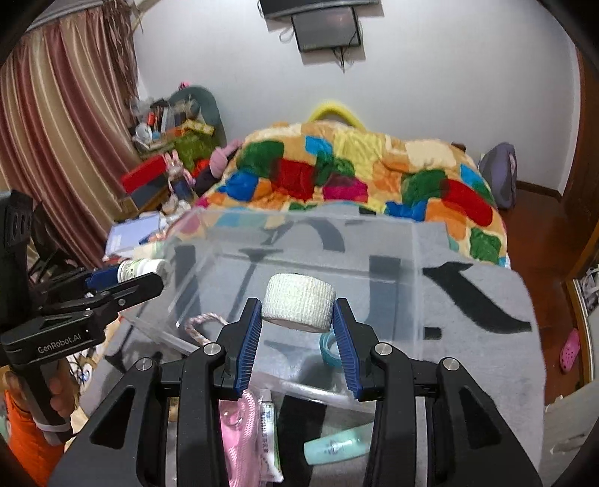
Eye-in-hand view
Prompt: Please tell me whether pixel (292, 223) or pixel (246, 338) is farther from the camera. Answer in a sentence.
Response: Between pixel (292, 223) and pixel (246, 338), the more distant from the lens is pixel (292, 223).

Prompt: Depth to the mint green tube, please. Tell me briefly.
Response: The mint green tube sits 121 millimeters from the camera.

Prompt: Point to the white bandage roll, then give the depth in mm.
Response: (298, 306), 111 millimeters

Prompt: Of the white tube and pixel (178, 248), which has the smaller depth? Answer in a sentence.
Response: Looking at the white tube and pixel (178, 248), what sits nearer the lens is the white tube.

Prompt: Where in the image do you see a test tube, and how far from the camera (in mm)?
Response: I don't see a test tube.

